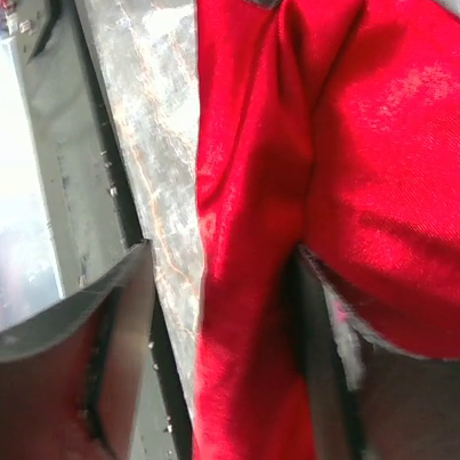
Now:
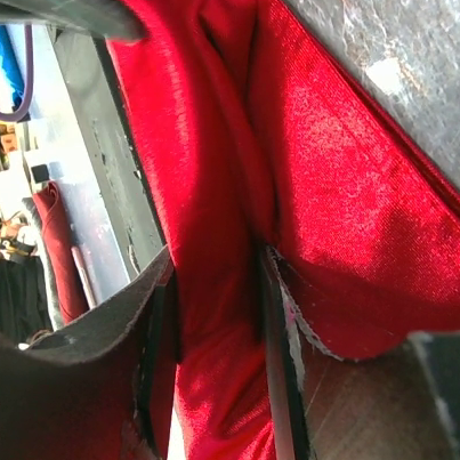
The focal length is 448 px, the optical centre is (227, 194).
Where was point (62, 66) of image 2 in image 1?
[29, 88]
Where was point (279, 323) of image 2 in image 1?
on the gripper
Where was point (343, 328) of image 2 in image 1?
on the gripper
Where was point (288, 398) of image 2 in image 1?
on the gripper
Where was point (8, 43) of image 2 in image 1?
out of view
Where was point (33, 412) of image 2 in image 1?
on the gripper
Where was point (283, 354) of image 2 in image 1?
on the gripper
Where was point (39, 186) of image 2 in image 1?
out of view
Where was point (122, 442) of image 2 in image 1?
on the gripper
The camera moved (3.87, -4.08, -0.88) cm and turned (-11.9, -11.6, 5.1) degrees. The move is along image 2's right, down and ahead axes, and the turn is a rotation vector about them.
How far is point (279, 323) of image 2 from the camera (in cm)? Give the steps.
Same point in image 1: it moves with the camera, so can't triangulate
Depth ≈ 10.0 cm
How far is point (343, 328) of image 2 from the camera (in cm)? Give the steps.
Same point in image 1: it moves with the camera, so can't triangulate
Depth ≈ 8.1 cm
